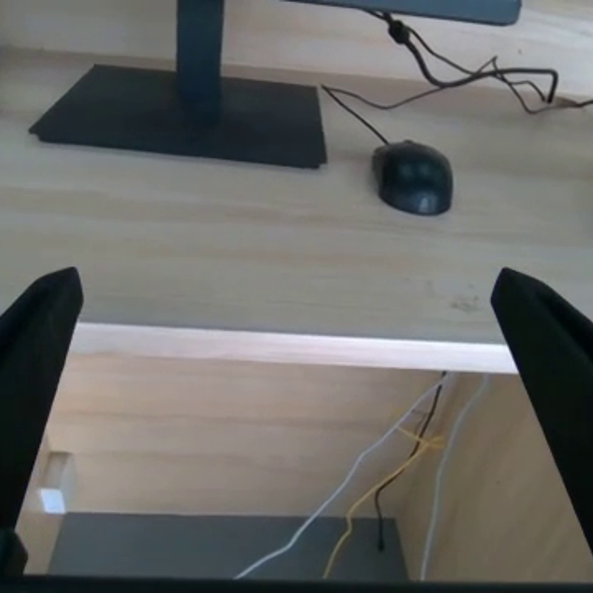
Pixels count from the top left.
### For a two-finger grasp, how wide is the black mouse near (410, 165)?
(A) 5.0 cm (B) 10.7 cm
A

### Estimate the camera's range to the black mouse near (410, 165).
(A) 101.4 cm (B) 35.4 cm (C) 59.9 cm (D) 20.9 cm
B

